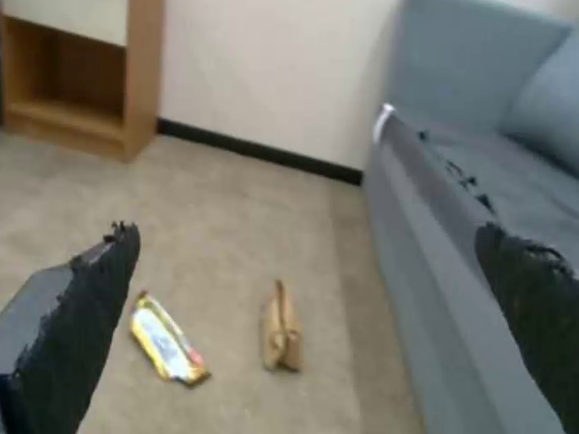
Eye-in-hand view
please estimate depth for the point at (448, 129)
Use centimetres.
Maybe 109.6 centimetres.
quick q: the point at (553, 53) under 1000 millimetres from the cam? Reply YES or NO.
NO
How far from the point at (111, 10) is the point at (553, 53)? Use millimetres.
The distance is about 1331 millimetres.
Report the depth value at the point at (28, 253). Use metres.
Approximately 0.848 metres.
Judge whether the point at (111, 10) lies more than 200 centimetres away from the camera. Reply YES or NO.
NO
